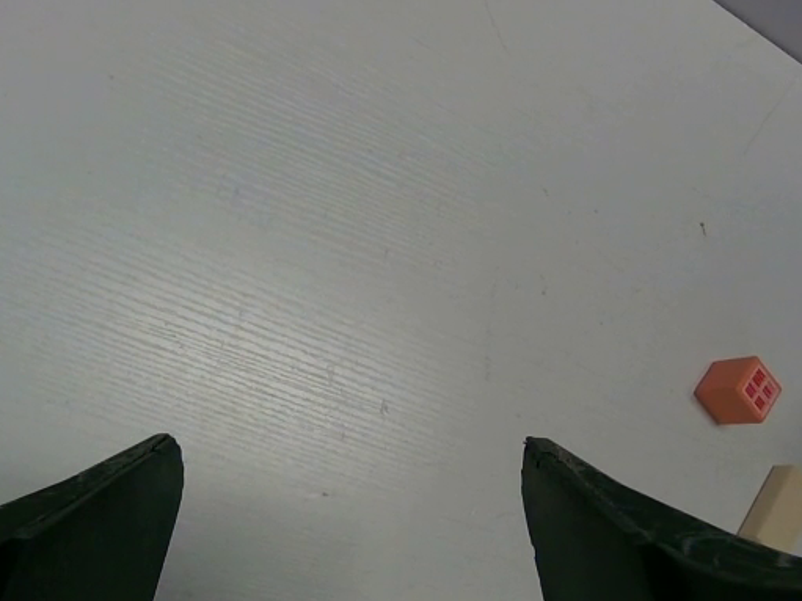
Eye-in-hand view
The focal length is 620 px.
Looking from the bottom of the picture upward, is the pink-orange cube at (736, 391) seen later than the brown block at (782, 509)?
yes

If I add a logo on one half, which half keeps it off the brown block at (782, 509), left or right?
left

